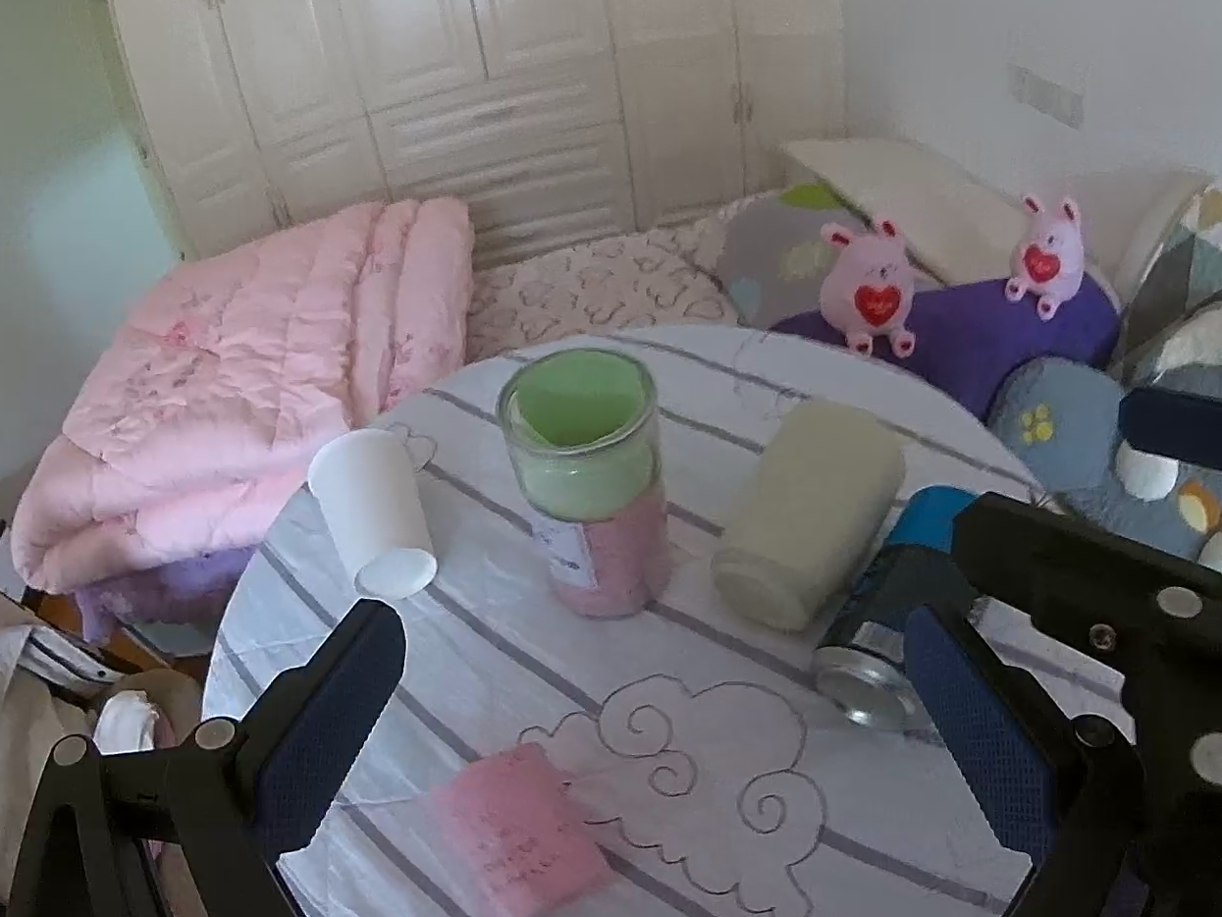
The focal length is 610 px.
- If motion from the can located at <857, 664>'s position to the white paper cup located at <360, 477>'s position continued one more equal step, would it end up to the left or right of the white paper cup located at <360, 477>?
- left
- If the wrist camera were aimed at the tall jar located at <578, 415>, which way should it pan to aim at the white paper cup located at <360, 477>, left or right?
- left
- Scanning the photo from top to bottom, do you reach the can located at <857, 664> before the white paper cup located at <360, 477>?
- no
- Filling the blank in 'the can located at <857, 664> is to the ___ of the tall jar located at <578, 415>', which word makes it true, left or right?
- right
